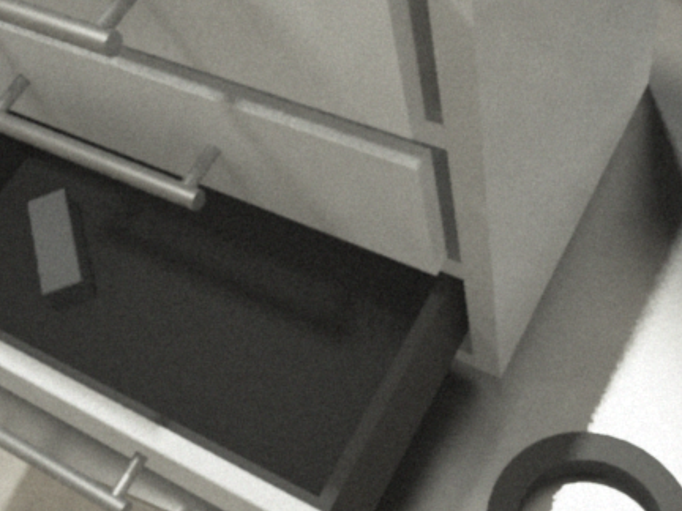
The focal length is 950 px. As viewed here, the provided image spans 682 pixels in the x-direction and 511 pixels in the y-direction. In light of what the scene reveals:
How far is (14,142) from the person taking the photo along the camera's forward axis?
2.295 ft

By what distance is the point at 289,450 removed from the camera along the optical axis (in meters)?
0.56

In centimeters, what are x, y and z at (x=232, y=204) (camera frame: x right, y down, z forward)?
(-7.6, -3.6, 66.1)

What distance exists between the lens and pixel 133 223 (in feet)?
2.19

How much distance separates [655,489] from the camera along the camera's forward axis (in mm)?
516

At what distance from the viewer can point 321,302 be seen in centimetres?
61.1

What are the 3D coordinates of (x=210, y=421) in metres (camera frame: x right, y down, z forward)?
(-0.080, 0.102, 0.582)

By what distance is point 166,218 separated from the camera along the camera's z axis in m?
0.67

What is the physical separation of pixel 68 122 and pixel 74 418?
0.573 ft

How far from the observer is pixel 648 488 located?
51.7cm

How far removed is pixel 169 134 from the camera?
0.50 metres

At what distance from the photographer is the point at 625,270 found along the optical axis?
1.998ft

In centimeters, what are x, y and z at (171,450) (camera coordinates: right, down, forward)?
(-8.6, 9.8, 47.8)
